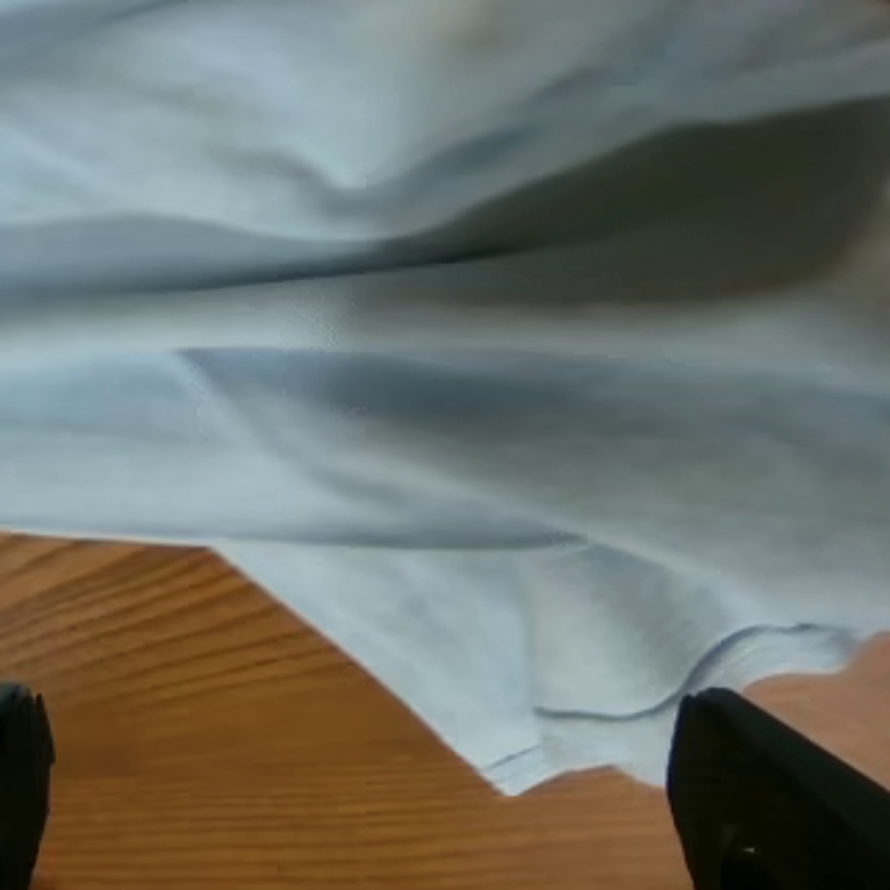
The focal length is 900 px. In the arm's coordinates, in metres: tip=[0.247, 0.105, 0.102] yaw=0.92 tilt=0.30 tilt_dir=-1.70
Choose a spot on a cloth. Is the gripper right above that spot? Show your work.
Cloth: at (486, 259)
Going straight down, the gripper lands at: (514, 256)
Offset right in the image ≈ -0.007 m
Offset up in the image ≈ -0.001 m
Image right, in the arm's axes = (cos(yaw), sin(yaw)) = (cos(0.92), sin(0.92)) = (0.606, 0.796)
Image up, in the arm's axes = (-sin(yaw), cos(yaw)) = (-0.796, 0.606)
Move = offset right × image right + offset up × image up = -0.007 × (0.606, 0.796) + (-0.001) × (-0.796, 0.606) = (-0.003, -0.006) m
New position = tip + move = (0.247, 0.105) + (-0.003, -0.006) = (0.244, 0.099) m
Distance to move = √((-0.003)² + (-0.006)²) = 0.007 m
Lined up (within 0.02 m)? 0.007 < 0.02, so yes
